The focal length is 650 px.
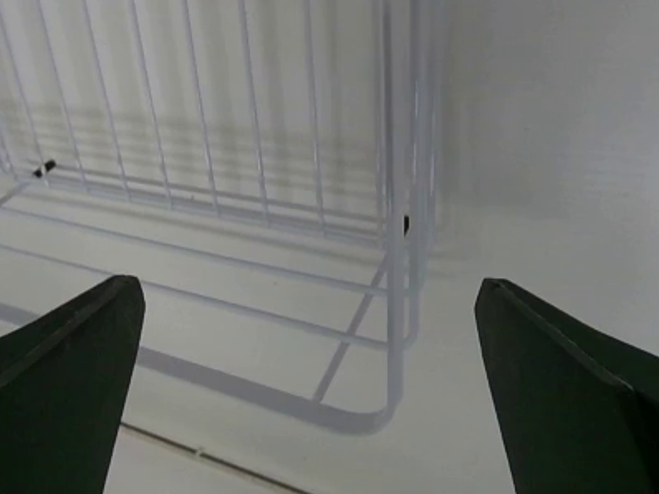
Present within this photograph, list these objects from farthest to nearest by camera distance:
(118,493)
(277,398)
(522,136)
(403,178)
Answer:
(118,493), (403,178), (522,136), (277,398)

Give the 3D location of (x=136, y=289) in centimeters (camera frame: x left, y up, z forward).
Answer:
(4.4, -1.0, 15.0)

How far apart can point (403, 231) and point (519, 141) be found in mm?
72

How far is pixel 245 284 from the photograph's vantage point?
15.05 inches

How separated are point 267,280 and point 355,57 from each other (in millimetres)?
144

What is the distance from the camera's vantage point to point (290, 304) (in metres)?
0.375

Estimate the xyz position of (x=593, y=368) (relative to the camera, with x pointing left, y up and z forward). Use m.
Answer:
(-0.037, -0.017, 0.093)

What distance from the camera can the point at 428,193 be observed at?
0.302 metres

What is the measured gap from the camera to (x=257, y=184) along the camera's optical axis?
1.122 feet

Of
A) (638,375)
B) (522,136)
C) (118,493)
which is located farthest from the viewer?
(118,493)

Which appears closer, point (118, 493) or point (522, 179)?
point (522, 179)

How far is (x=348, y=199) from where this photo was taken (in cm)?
32.3

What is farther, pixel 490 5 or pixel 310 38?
pixel 310 38

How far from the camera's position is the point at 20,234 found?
0.454 metres

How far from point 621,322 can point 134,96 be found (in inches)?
10.54

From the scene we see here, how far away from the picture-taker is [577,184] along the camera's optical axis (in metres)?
0.271

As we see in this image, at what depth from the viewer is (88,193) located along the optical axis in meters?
0.397

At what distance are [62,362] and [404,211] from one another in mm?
223

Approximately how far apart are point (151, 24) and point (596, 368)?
0.955ft

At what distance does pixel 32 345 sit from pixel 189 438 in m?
0.407

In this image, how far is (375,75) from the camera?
0.284 meters

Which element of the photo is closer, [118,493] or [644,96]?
[644,96]

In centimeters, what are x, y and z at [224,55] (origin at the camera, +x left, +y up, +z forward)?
(5.1, 9.3, 31.1)
